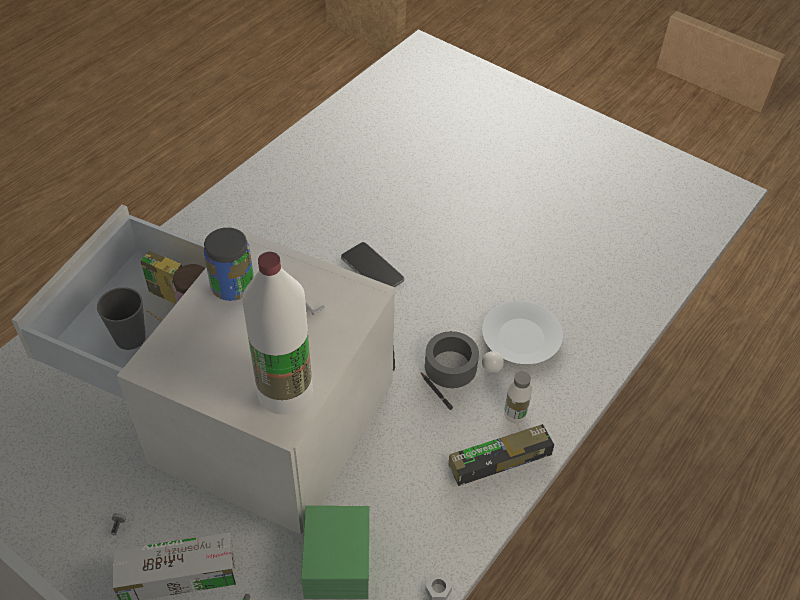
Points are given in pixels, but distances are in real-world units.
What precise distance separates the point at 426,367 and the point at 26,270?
1560mm

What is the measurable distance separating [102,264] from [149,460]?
37.6 centimetres

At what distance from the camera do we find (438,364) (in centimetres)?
184.7

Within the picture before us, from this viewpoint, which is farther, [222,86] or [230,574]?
[222,86]

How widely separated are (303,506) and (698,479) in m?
1.277

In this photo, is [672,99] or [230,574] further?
[672,99]

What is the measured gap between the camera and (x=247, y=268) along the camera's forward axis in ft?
5.253

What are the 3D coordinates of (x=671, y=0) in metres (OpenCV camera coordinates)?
(1.105, -1.219, 3.890)

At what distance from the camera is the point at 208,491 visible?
171.2 centimetres

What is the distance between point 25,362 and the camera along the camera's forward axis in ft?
6.193

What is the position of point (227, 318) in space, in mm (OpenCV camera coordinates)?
(-292, 31, 1616)

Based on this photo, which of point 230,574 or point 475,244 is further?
point 475,244

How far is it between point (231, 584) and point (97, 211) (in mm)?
1769

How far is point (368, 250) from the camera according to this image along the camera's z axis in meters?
2.091

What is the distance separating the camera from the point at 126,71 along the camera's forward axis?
11.520 feet

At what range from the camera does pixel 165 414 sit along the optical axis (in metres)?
1.558

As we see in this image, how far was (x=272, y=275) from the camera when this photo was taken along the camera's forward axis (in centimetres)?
128.8
